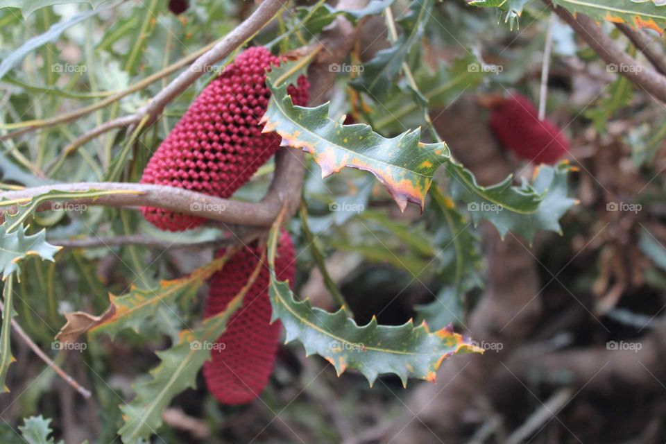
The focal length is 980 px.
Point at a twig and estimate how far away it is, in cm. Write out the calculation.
Pixel: (546, 69)
Edge pixels: (540, 119), (551, 14)
Span in pixels = √((551 - 540)² + (119 - 14)²) = 106 px
Actual span ≈ 10.0 cm
Distance = focal length · actual span / span in pixels = 980 · 10.0 / 106 = 92.5 cm
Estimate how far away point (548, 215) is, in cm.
75.8
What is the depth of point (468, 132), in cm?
115.3
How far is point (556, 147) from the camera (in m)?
1.132
